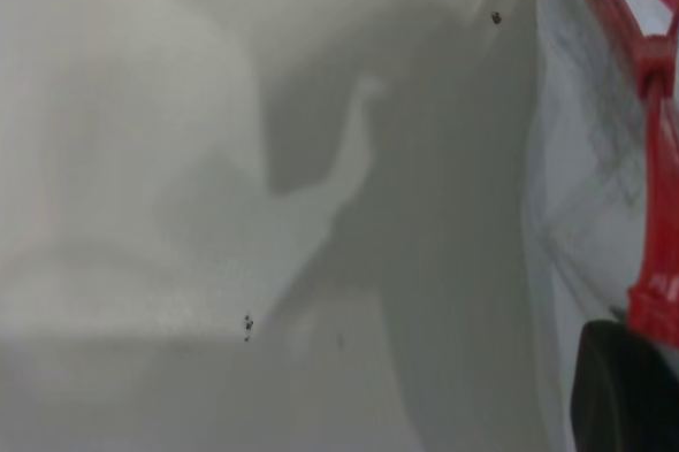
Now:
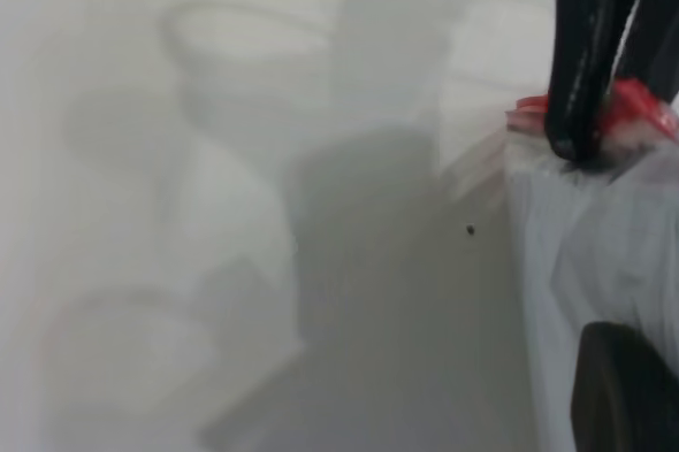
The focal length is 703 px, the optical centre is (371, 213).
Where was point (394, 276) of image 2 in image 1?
[387, 85]
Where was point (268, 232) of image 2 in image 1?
[228, 31]
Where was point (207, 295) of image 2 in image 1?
[154, 113]
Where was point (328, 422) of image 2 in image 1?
[309, 260]
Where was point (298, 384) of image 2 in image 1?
[272, 219]
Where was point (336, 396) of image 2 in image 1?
[318, 230]
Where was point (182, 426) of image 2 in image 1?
[134, 271]
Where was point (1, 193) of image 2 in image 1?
out of view
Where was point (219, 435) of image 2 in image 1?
[179, 280]
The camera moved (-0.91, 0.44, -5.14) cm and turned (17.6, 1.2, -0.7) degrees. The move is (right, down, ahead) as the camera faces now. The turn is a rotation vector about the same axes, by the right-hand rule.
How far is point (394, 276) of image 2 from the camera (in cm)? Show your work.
Match in image 1: (387, 85)
Lens distortion: small
Without the rotation = (387, 85) rotated by (-17.6, -1.2, 0.7) degrees = (372, 303)
Shift in y = 303 − 276 = 27 px
Pixels from centre = 303 − 213 = 90 px
Depth = (focal length × move down − pixels from centre × move ahead) ÷ shift = (703 × 0.44 − 90 × (-5.14)) ÷ 27 = (309.32 − (-462.6)) ÷ 27 = 771.92 ÷ 27 = 28.6 cm
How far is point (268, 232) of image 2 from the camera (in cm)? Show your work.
Match in image 1: (228, 31)
Lens distortion: small
Without the rotation = (228, 31) rotated by (-17.6, -1.2, 0.7) degrees = (218, 249)
Shift in x = 218 − 268 = -50 px
Pixels from centre = 218 − 371 = -153 px
Depth = (focal length × move right − pixels from centre × move ahead) ÷ shift = (703 × (-0.91) − (-153) × (-5.14)) ÷ (-50) = (-639.73 − 786.42) ÷ (-50) = -1426.15 ÷ (-50) = 28.5 cm
